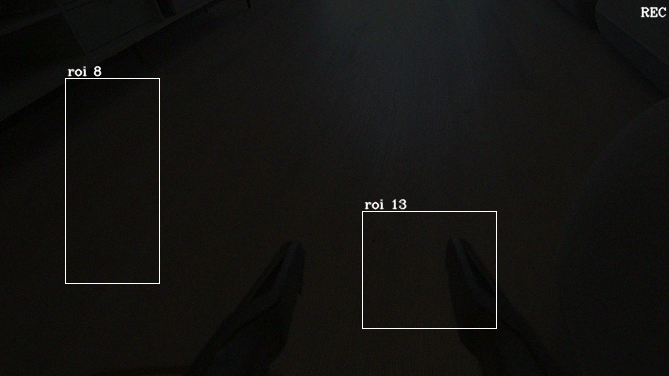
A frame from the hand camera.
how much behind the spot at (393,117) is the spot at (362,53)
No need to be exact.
Approx. 454 millimeters.
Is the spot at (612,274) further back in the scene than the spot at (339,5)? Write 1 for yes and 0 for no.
0
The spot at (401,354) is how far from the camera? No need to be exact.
Approx. 493 millimeters.
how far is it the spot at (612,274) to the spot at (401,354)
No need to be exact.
Approx. 305 millimeters.
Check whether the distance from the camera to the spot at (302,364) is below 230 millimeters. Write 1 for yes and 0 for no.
0
